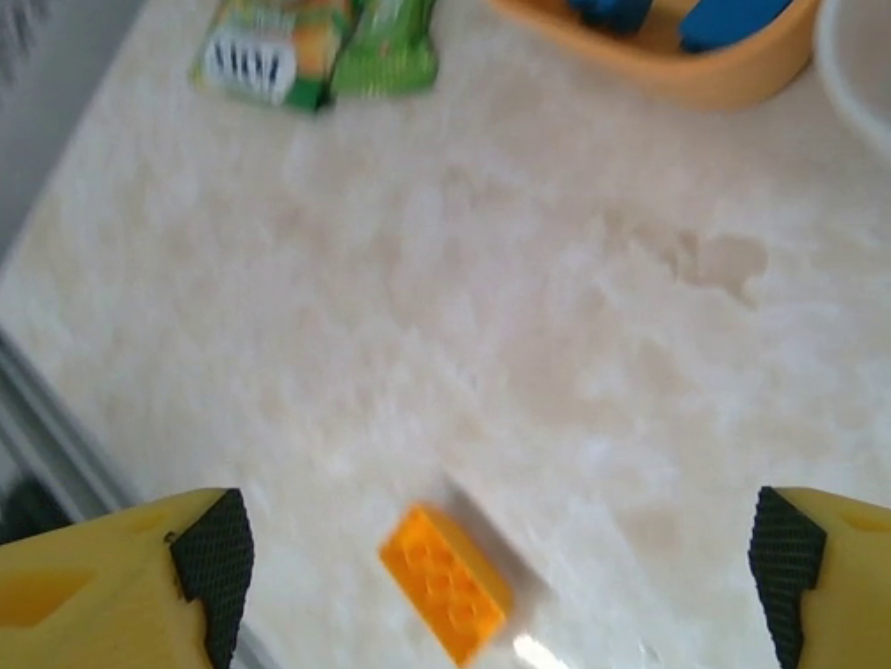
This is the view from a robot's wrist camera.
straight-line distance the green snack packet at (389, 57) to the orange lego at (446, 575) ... 27.6 centimetres
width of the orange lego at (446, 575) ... 3.5 centimetres
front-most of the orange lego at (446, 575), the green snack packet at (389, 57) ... The orange lego
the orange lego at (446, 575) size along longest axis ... 6.1 centimetres
